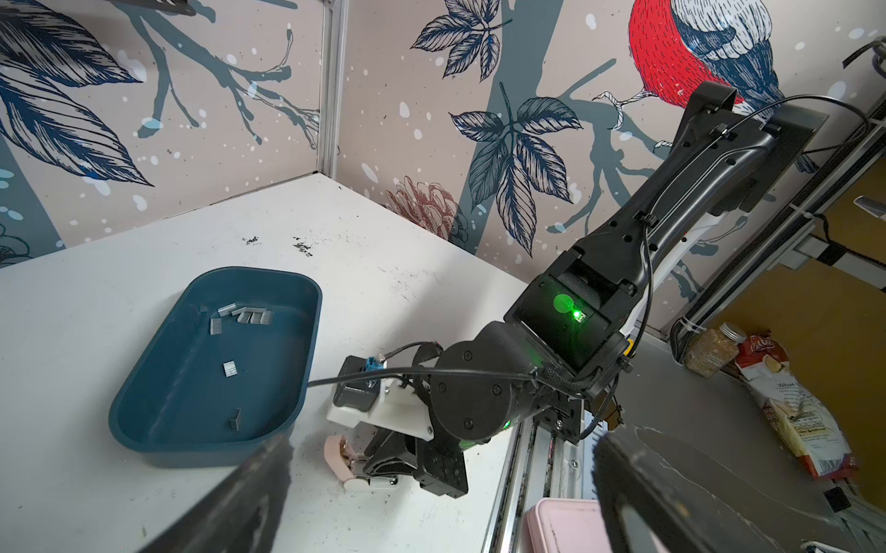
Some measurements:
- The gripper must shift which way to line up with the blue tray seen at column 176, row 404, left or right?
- Left
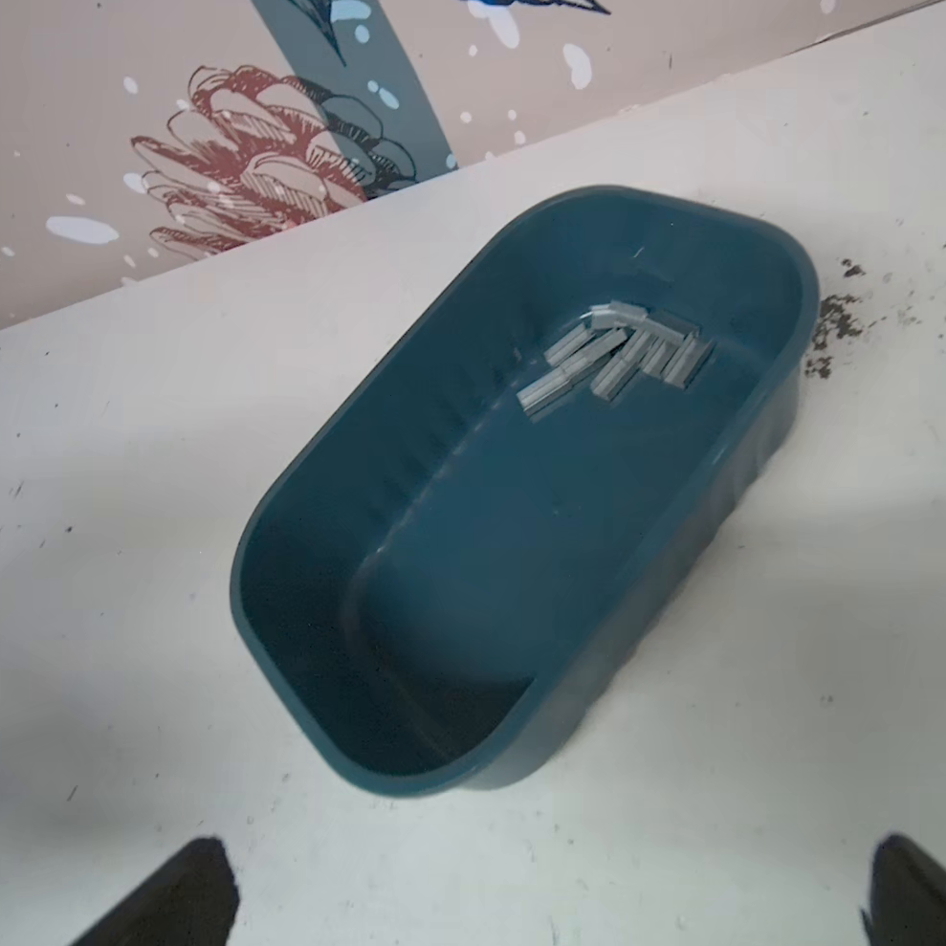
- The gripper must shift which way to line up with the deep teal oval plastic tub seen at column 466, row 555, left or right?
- Left
